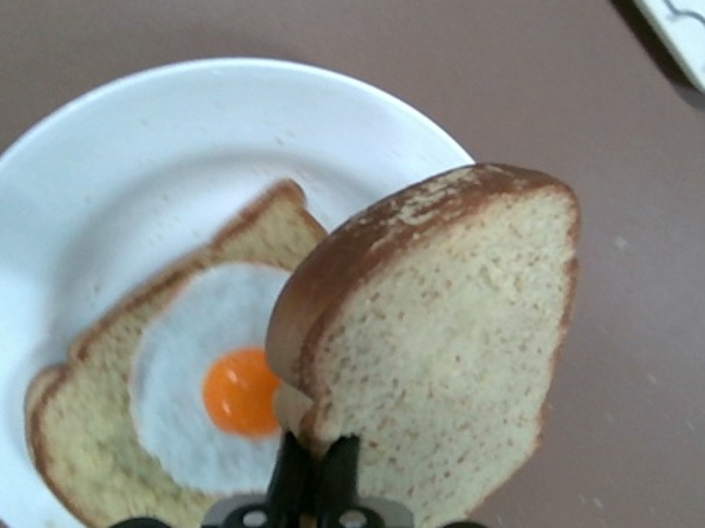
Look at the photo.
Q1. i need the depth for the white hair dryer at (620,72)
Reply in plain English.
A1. I can't see the white hair dryer here.

Q2. distance from camera to the egg toast at (175,406)? Reply in plain English.
A2. 246 mm from the camera.

